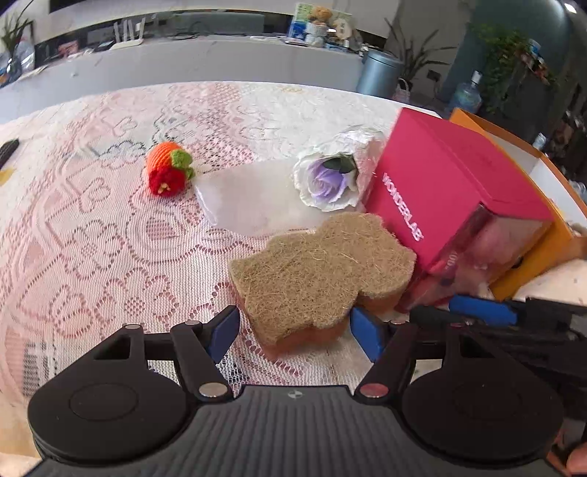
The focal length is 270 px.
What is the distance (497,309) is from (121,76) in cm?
182.4

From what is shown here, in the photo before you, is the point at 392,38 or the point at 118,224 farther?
the point at 392,38

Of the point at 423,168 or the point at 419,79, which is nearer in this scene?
the point at 423,168

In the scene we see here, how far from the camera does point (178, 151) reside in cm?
21.5

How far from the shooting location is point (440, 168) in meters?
0.15

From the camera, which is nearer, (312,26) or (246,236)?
(246,236)

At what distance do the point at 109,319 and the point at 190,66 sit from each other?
1602 millimetres

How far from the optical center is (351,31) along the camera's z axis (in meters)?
1.39

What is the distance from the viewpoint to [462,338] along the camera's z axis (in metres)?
0.08

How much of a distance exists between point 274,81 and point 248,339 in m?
1.68

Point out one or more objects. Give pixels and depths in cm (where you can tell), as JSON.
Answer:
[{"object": "sponge", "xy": [319, 271], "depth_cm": 15.1}, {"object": "lace tablecloth", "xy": [109, 239]}, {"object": "crocheted strawberry", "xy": [169, 172], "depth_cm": 21.4}]

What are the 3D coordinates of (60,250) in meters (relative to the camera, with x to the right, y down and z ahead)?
(-0.204, 0.004, 0.173)

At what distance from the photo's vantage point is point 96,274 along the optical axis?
0.17 m

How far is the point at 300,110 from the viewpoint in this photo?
0.40 m

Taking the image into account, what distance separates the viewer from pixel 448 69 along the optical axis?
5.791ft

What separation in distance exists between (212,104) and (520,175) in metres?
0.41

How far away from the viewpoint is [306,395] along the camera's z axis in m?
0.06

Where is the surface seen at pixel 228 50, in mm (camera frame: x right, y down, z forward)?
(-377, -1108, 1229)
